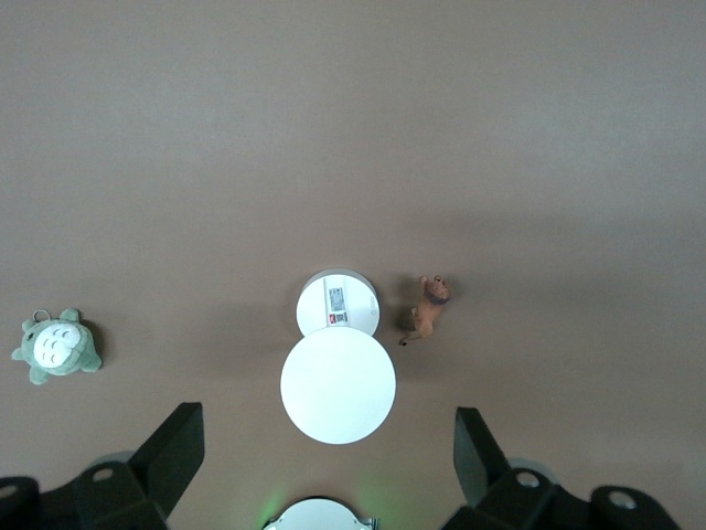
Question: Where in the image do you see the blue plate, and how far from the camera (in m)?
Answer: I can't spot any blue plate.

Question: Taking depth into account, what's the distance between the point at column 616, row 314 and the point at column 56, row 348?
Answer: Straight line: 0.81 m.

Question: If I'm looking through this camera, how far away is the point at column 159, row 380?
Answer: 0.66 m.

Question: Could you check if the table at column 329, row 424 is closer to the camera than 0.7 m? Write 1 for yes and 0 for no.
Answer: 1

